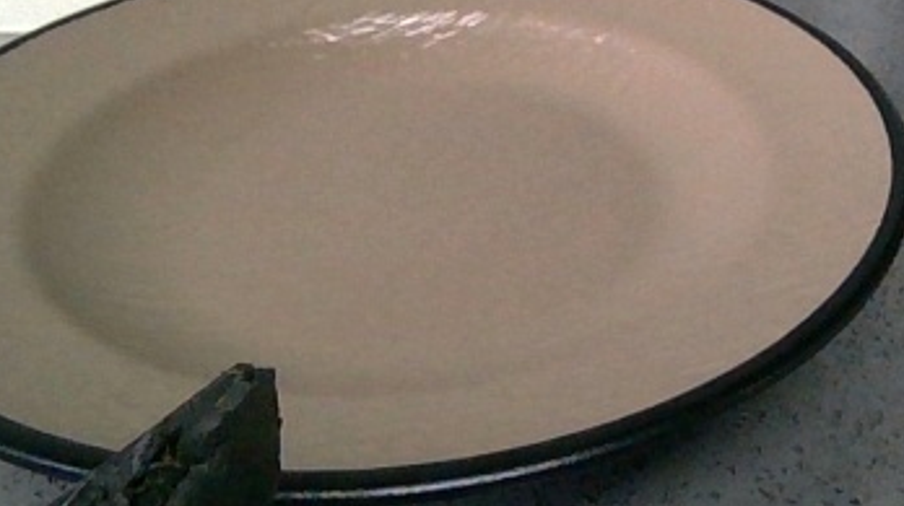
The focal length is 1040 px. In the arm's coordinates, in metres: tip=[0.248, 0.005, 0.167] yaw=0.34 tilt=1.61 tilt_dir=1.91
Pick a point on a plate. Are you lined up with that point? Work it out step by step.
Plate: at (411, 206)
Going straight down, the gripper lands: below the image
Offset right in the image ≈ -0.056 m
Offset up in the image ≈ 0.153 m
Image right, in the arm's axes = (cos(yaw), sin(yaw)) = (cos(0.34), sin(0.34)) = (0.943, 0.333)
Image up, in the arm's axes = (-sin(yaw), cos(yaw)) = (-0.333, 0.943)
Move = offset right * image right + offset up * image up = -0.056 * (0.943, 0.333) + 0.153 * (-0.333, 0.943) = (-0.104, 0.126) m
Goal = tip + move = (0.248, 0.005) + (-0.104, 0.126) = (0.144, 0.131) m
Distance to move = sqrt((-0.104)^2 + 0.126^2) = 0.163 m
Lined up (within 0.02 m)? 0.163 >= 0.02, so no
